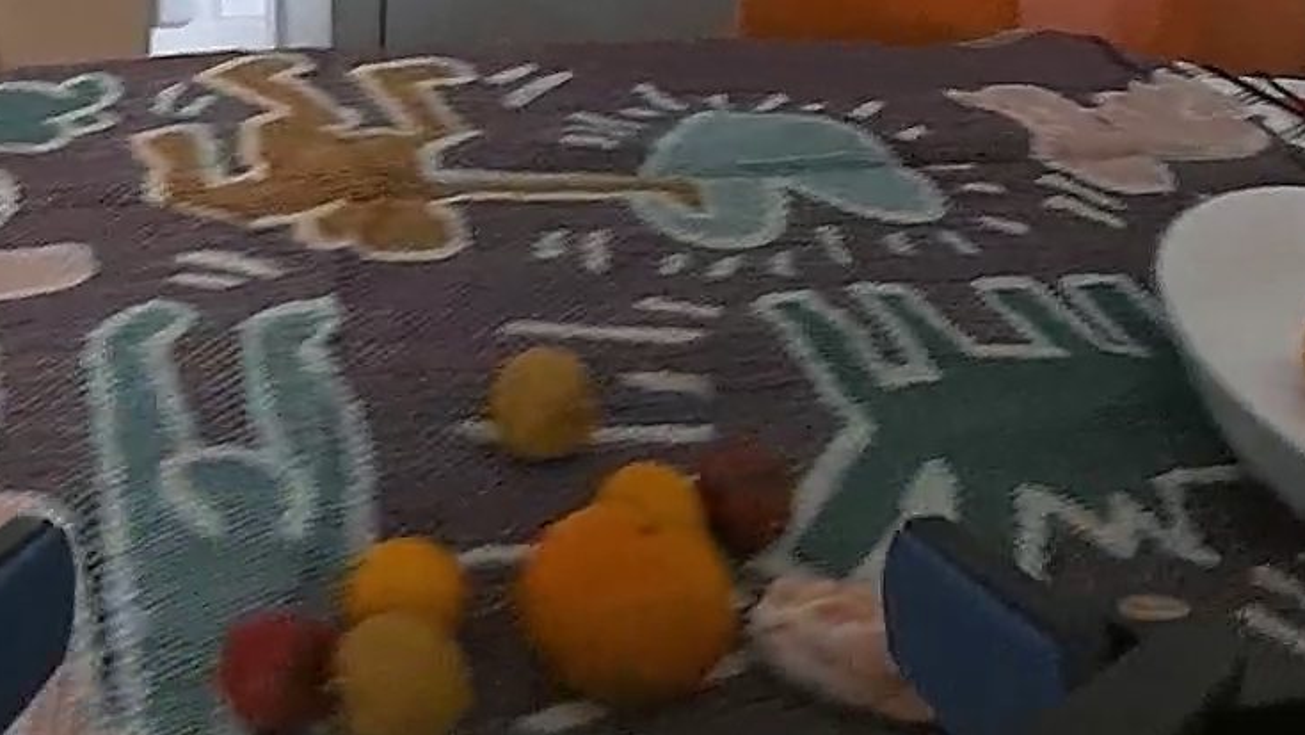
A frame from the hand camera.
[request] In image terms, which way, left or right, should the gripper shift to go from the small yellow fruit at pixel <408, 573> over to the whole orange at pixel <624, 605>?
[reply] Right
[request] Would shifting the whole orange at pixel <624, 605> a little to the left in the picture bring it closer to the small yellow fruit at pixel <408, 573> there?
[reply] Yes
